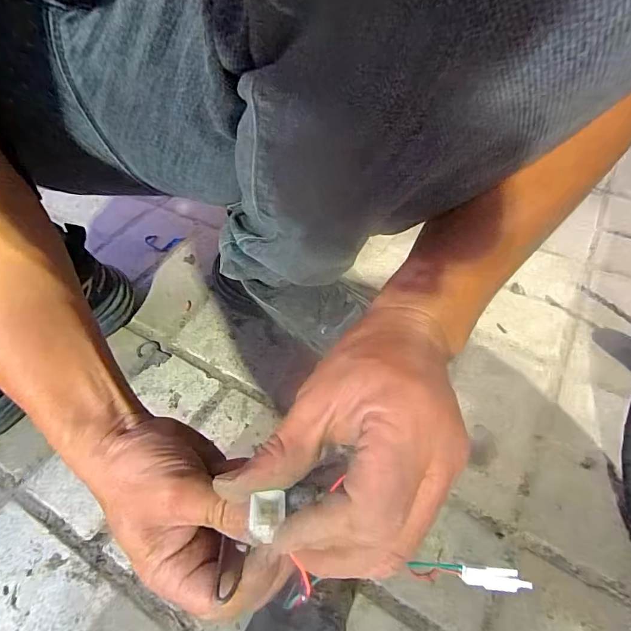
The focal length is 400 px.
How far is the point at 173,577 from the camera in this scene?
0.591ft

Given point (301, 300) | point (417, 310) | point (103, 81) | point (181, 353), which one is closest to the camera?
point (417, 310)

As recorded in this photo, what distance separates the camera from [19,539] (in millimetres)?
318

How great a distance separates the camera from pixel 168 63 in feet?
0.688

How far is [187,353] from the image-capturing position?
0.455 meters

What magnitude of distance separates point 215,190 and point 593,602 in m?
0.440

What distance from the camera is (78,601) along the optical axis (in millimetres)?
291

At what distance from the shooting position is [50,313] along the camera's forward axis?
0.736 feet

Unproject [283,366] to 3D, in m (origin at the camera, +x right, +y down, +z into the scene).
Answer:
(-0.038, 0.059, 0.444)

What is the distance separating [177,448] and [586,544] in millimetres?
348

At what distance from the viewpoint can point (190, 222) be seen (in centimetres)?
60.9

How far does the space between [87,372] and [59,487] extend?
20.7 cm

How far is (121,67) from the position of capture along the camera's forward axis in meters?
0.235

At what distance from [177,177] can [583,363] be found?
0.462 m

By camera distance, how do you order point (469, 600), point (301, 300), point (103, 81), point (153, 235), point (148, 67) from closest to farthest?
point (148, 67), point (103, 81), point (469, 600), point (301, 300), point (153, 235)

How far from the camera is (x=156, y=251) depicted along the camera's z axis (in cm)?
56.9

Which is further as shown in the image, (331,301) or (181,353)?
(181,353)

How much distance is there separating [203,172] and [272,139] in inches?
6.07

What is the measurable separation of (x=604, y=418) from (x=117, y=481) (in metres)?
0.451

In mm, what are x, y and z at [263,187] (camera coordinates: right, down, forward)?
(-27, -63, 204)

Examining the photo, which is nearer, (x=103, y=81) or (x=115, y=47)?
(x=115, y=47)

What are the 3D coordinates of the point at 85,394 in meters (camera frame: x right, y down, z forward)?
(-0.131, 0.045, 0.217)

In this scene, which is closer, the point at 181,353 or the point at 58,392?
the point at 58,392
